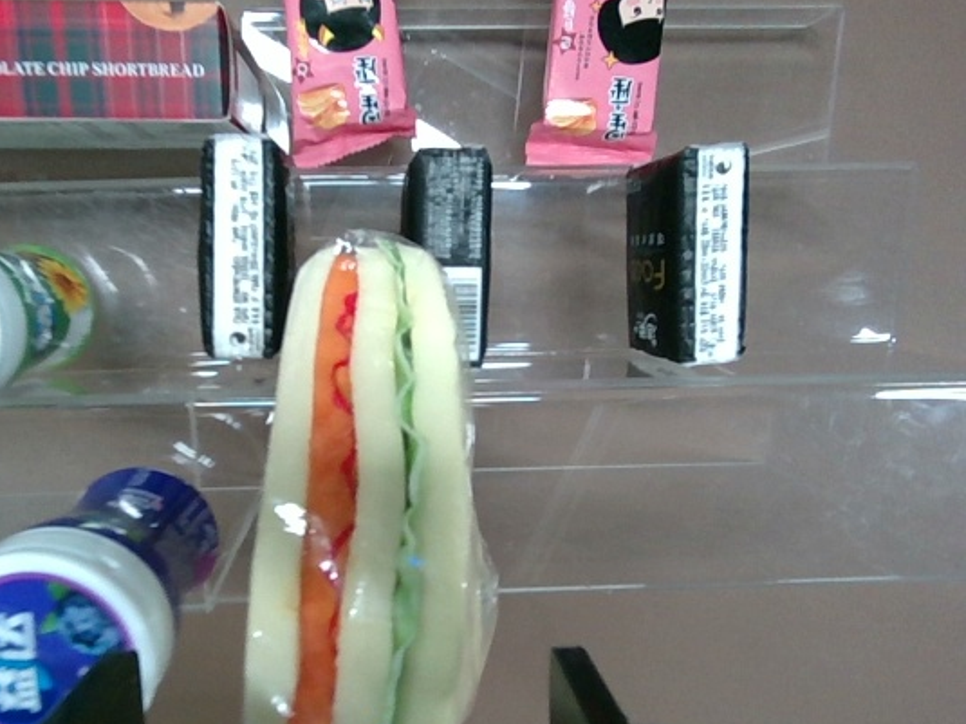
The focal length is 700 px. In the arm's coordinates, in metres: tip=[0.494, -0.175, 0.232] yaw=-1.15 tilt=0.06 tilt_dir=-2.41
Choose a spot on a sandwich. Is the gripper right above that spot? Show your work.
Sandwich: pixel (371, 614)
Spot straight below the gripper: (352, 655)
Offset right in the image ≈ 0.004 m
Offset up in the image ≈ 0.006 m
Image right, in the arm's axes = (cos(yaw), sin(yaw)) = (cos(-1.15), sin(-1.15)) = (0.408, -0.913)
Image up, in the arm's axes = (-sin(yaw), cos(yaw)) = (0.913, 0.408)
Move = offset right · image right + offset up · image up = 0.004 · (0.408, -0.913) + 0.006 · (0.913, 0.408) = (0.007, -0.001) m
New position = tip + move = (0.494, -0.175) + (0.007, -0.001) = (0.501, -0.176) m
Length of the move = √(0.007² + (-0.001)²) = 0.007 m
Lined up (within 0.02 m)? 0.007 < 0.02, so yes
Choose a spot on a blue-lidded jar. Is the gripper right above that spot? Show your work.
Blue-lidded jar: pixel (85, 585)
Spot straight below the gripper: (352, 655)
Offset right in the image ≈ -0.062 m
Offset up in the image ≈ 0.013 m
Image right, in the arm's axes = (cos(yaw), sin(yaw)) = (cos(-1.15), sin(-1.15)) = (0.408, -0.913)
Image up, in the arm's axes = (-sin(yaw), cos(yaw)) = (0.913, 0.408)
Move = offset right · image right + offset up · image up = -0.062 · (0.408, -0.913) + 0.013 · (0.913, 0.408) = (-0.013, 0.062) m
New position = tip + move = (0.494, -0.175) + (-0.013, 0.062) = (0.481, -0.113) m
Length of the move = √((-0.013)² + 0.062²) = 0.063 m
Lined up (within 0.02 m)? 0.063 ≥ 0.02, so no
